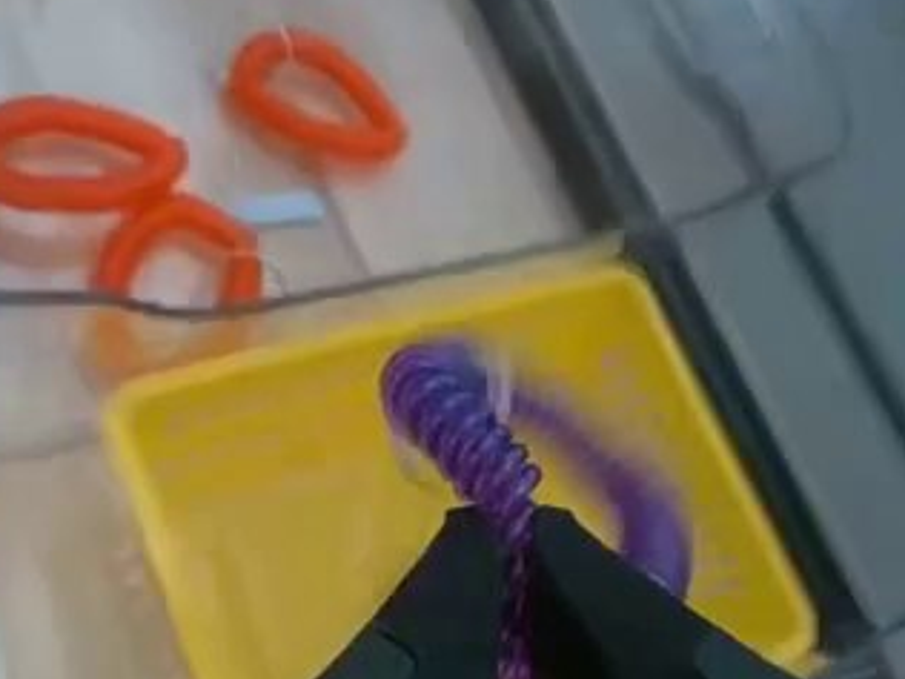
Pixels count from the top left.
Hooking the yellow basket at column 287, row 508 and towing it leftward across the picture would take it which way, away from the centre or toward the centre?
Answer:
away from the centre
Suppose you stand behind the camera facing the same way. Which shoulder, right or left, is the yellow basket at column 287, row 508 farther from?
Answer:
right
